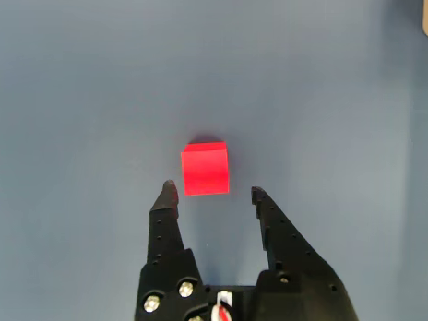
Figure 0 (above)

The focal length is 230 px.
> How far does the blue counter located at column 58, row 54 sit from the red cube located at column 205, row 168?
13.9 cm
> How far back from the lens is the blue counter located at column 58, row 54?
17.3 cm
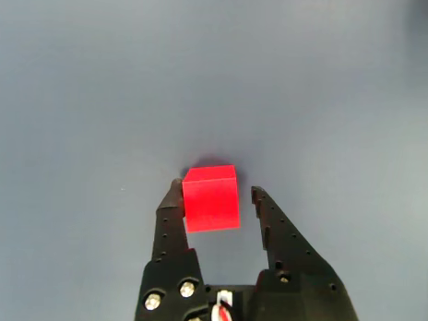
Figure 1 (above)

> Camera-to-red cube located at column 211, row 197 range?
13.8 cm
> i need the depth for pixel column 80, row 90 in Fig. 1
16.2 cm
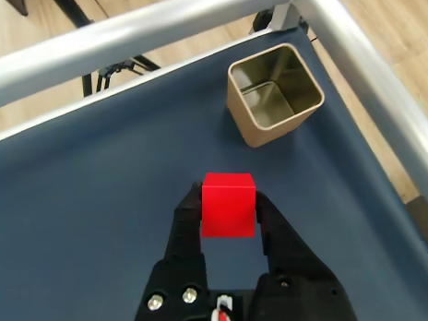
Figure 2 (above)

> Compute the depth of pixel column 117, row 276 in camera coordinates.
26.9 cm
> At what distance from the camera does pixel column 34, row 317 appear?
26.6 cm
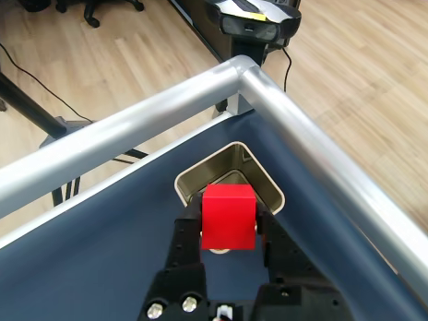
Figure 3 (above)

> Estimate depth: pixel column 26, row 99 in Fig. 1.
16.4 cm
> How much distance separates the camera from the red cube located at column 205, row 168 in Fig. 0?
15.5 cm
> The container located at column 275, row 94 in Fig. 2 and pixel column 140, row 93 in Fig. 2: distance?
17.5 cm
